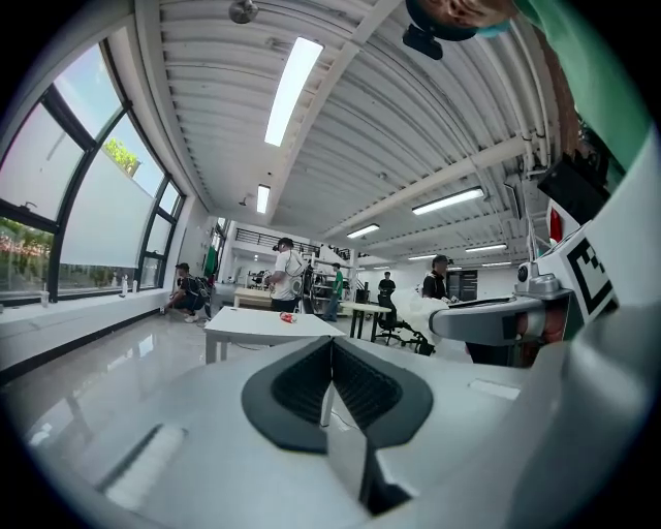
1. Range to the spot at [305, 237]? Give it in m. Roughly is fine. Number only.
5.1
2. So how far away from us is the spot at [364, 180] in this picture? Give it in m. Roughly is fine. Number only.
2.5
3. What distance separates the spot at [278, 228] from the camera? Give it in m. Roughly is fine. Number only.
4.9
